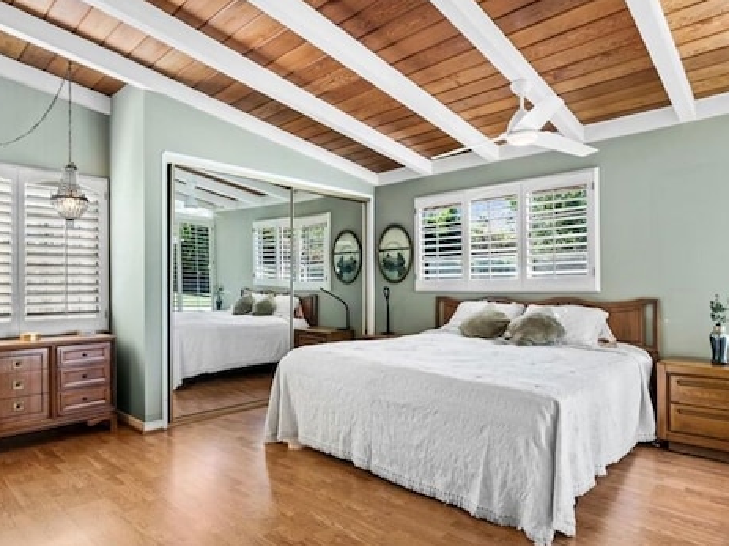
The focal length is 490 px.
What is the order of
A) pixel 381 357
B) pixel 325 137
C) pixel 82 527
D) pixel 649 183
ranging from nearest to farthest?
pixel 82 527 → pixel 381 357 → pixel 649 183 → pixel 325 137

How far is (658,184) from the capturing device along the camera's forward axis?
13.3 ft

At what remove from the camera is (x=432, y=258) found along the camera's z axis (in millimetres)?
5682

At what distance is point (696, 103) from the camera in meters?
3.81

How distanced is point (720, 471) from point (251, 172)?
4.55m

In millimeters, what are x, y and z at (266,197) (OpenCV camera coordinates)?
(-1034, -799, 5216)

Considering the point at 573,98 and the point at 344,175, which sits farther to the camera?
the point at 344,175

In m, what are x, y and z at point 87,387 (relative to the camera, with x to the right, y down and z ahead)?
(-2.38, 0.99, 4.20)

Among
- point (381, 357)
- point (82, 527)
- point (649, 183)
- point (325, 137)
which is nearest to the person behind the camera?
point (82, 527)

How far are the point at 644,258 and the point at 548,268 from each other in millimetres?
810

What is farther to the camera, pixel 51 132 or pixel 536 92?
pixel 51 132

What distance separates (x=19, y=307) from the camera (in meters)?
4.22

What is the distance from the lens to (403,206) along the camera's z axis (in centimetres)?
603

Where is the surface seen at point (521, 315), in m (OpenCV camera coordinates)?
(1.40, 0.38, 4.31)

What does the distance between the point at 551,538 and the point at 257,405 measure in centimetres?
335

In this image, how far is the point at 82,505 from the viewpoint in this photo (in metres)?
2.80

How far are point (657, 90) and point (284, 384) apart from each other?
3649 millimetres

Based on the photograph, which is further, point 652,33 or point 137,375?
point 137,375

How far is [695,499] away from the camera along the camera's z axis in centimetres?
275

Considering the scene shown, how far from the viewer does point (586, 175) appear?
4407mm

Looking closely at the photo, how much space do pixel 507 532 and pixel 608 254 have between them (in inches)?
110

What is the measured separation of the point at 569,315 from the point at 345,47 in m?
2.78

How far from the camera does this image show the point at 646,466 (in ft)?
10.8
